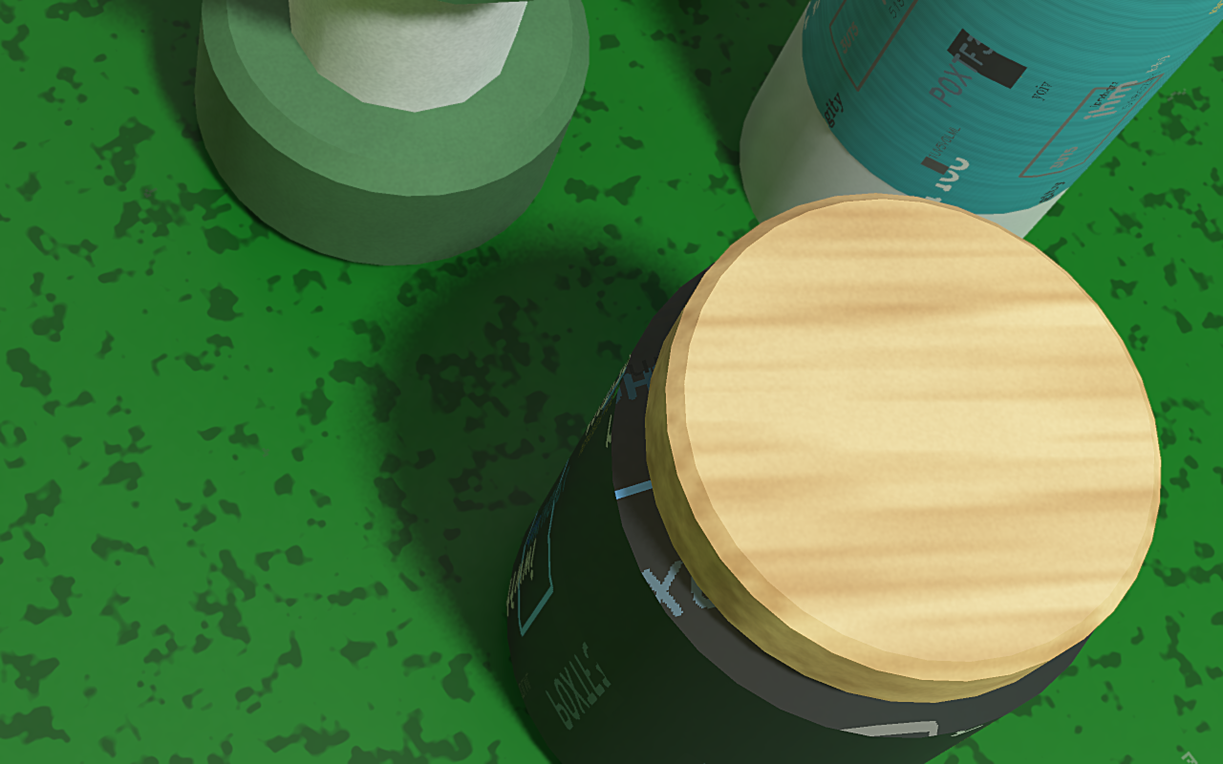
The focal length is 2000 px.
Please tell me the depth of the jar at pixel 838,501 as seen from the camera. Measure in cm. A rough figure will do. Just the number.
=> 26
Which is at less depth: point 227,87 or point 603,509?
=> point 603,509
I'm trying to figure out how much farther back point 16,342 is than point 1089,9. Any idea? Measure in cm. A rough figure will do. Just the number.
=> 5
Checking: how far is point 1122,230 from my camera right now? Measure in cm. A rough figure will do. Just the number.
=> 42
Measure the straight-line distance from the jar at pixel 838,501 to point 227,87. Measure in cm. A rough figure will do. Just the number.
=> 14
